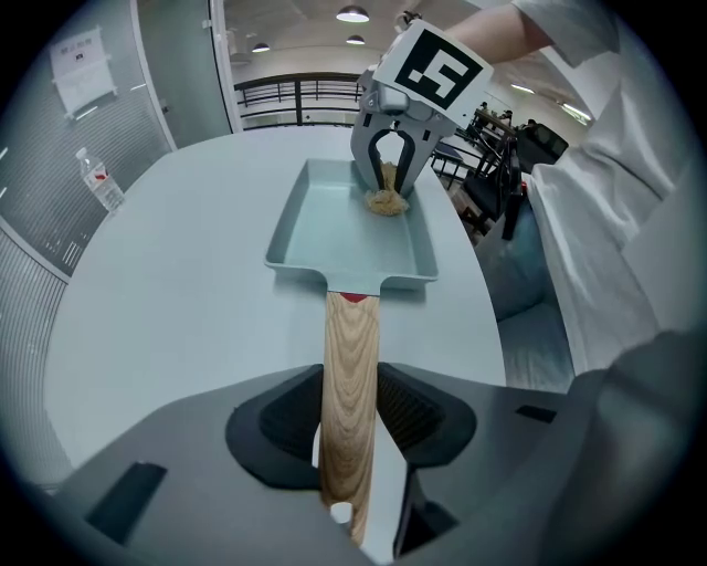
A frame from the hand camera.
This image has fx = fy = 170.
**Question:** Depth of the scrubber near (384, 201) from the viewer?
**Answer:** Around 202mm

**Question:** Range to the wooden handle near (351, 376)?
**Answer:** Around 97mm

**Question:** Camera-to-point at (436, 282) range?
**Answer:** Around 167mm

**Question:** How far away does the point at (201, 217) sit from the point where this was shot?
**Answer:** Around 183mm

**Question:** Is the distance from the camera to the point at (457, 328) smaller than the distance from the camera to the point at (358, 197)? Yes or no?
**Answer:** Yes

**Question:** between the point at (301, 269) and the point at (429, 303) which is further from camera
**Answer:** The point at (429, 303)

